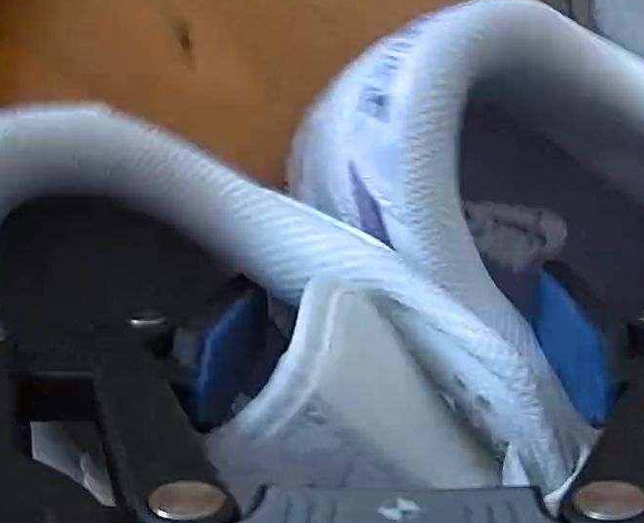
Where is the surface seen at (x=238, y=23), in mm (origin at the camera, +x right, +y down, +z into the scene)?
(-29, -79, 233)

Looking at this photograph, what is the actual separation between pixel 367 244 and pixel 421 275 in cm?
1.0

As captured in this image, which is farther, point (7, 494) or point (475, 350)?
point (475, 350)

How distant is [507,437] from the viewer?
0.12 m

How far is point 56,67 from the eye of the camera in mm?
221

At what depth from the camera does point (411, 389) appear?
0.397ft

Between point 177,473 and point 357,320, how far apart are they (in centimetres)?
5.2

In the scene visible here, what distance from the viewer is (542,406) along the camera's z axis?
0.12 metres

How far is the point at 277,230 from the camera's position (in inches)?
4.93

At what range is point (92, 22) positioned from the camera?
0.23 metres

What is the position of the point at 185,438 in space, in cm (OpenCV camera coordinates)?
(-1.5, 1.9, 7.5)

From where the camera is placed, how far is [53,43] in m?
0.22

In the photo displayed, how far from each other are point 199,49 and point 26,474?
7.41 inches

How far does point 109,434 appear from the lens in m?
0.07

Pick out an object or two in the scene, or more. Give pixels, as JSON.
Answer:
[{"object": "white sneakers", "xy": [487, 208]}]
